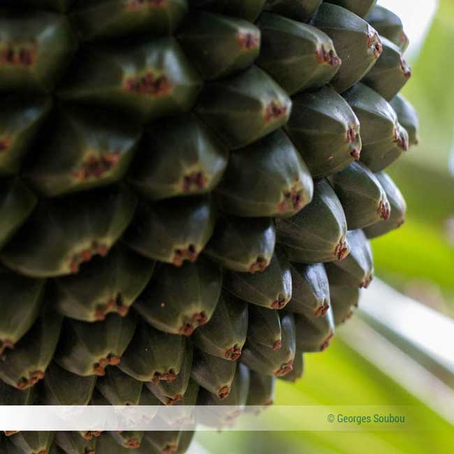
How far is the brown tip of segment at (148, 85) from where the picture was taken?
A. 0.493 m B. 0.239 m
B
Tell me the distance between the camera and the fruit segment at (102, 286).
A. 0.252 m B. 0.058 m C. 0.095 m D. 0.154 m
A
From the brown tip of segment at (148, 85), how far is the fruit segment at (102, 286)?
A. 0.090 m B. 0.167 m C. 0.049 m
C
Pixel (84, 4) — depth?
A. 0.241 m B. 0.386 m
A
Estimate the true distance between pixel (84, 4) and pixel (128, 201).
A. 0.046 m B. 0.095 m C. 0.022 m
A
